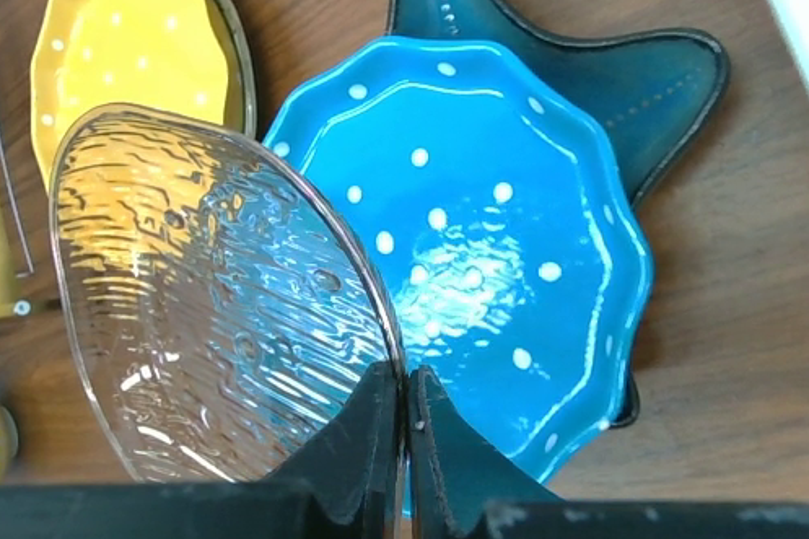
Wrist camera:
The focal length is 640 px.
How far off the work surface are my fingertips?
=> The drop is 16.4 centimeters.
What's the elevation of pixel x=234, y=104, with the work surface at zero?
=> It's 3.1 centimeters up.
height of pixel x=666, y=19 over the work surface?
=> It's 0.0 centimeters up.
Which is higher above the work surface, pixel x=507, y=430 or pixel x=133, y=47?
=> It's pixel x=507, y=430.
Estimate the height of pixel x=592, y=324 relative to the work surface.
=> It's 5.8 centimeters up.
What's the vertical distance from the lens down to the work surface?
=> It's 28.7 centimeters up.
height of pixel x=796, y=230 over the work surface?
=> It's 0.0 centimeters up.
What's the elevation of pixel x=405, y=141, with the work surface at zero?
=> Its height is 5.1 centimeters.
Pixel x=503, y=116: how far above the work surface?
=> Its height is 5.2 centimeters.
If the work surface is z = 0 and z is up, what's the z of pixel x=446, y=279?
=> It's 5.3 centimeters up.
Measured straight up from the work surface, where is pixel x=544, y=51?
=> It's 3.4 centimeters up.
